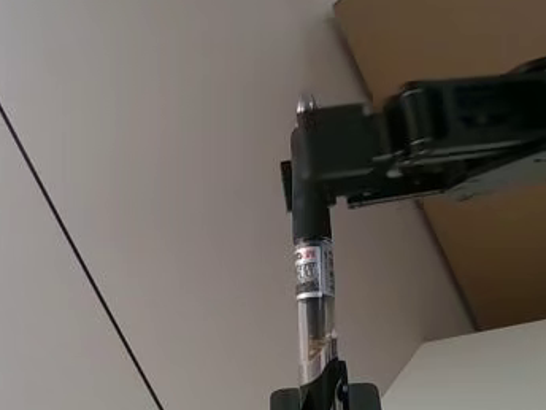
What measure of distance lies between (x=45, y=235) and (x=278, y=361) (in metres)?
0.291

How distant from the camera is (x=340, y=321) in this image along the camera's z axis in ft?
2.597

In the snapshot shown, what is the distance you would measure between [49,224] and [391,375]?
1.626 feet

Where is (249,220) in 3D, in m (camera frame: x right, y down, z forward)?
(-0.026, 0.017, 0.732)

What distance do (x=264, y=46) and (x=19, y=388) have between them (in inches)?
20.46

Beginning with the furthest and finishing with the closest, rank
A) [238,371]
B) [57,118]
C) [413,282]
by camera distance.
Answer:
[413,282], [238,371], [57,118]

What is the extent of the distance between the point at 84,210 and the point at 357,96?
0.509 meters

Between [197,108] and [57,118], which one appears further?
[197,108]

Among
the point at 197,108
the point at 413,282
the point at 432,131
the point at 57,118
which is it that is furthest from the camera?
the point at 413,282

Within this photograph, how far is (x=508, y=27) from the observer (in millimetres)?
788

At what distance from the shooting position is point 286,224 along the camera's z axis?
0.769 metres

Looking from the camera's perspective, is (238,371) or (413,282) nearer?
(238,371)

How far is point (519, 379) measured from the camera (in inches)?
27.73

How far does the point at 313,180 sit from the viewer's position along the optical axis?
164mm

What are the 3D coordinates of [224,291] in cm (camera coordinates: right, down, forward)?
(-5.1, 9.2, 67.3)

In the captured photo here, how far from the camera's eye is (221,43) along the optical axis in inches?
30.46

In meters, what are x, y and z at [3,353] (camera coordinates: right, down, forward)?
(-0.210, 0.116, 0.496)

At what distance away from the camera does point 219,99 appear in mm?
747

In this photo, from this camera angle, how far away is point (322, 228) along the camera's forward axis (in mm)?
170

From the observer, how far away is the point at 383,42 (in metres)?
0.904

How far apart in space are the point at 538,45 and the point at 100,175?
55.6cm

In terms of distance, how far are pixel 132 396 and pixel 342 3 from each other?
2.093ft

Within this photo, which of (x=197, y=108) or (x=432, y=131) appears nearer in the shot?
(x=432, y=131)
